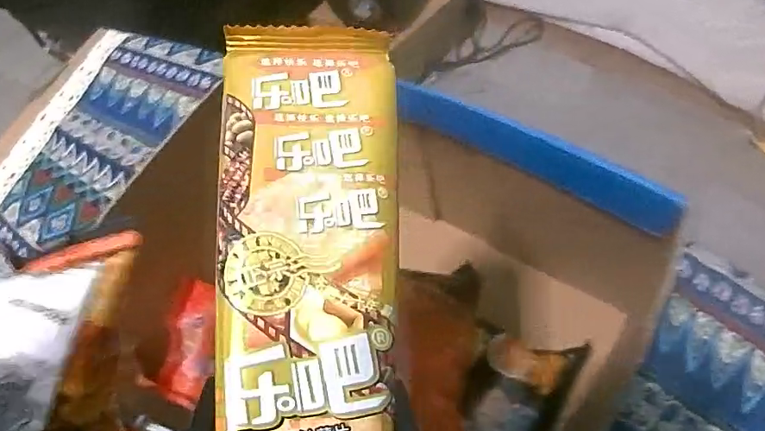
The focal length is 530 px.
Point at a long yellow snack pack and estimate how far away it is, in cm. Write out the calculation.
Position in the image: (309, 139)
Edges: (218, 426), (391, 430)
Span in the image = √((391 − 218)² + (430 − 426)²) = 173 px
True span ≈ 3.2 cm
Depth = focal length × true span / span in the image = 530 × 3.2 / 173 = 9.8 cm
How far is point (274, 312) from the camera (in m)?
0.099
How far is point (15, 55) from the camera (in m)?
1.306
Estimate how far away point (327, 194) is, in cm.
10.4
